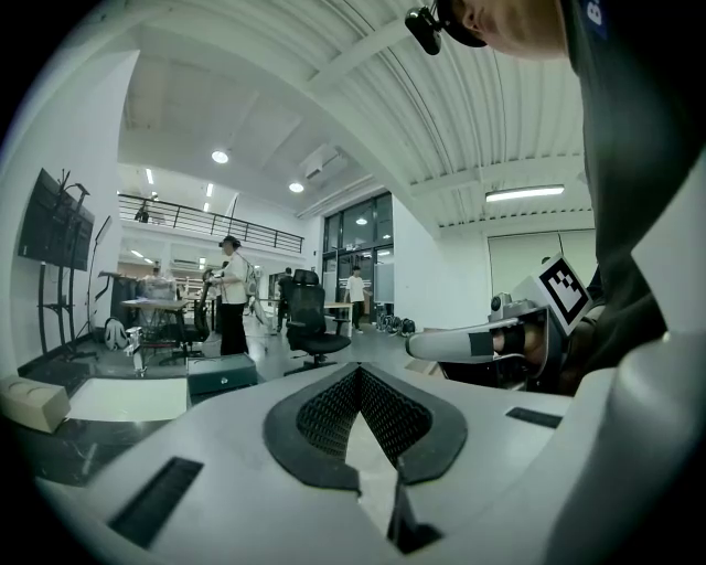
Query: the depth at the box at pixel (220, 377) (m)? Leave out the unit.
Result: 0.41
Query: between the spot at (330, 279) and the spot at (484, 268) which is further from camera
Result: spot at (330, 279)
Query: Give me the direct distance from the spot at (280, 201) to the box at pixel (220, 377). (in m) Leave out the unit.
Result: 7.19
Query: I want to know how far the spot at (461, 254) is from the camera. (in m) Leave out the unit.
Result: 3.43
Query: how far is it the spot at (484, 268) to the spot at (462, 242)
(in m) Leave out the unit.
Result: 0.78
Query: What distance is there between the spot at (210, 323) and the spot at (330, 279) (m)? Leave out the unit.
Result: 4.16
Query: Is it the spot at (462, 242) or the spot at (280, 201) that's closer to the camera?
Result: spot at (462, 242)
